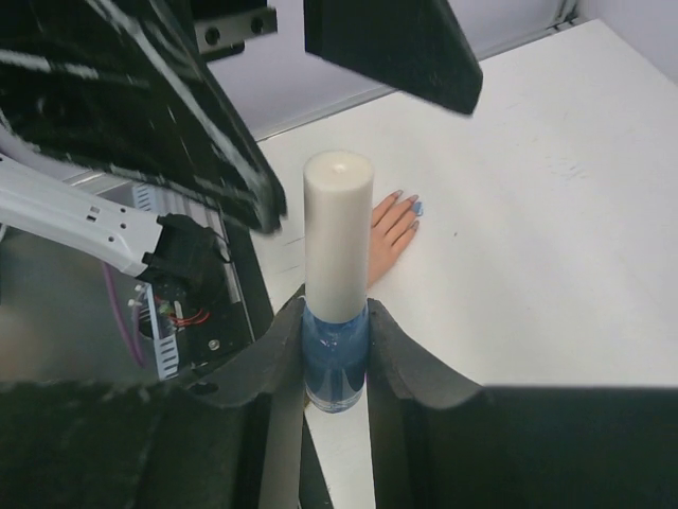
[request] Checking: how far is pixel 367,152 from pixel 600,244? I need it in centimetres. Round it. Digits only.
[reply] 36
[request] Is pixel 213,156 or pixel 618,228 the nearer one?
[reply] pixel 213,156
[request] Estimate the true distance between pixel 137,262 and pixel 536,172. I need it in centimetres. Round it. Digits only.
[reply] 54
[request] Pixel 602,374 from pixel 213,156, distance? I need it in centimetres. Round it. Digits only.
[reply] 53
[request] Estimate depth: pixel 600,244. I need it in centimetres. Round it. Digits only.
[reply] 54
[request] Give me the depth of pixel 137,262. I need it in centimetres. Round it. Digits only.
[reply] 42
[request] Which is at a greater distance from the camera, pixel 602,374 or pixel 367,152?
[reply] pixel 367,152
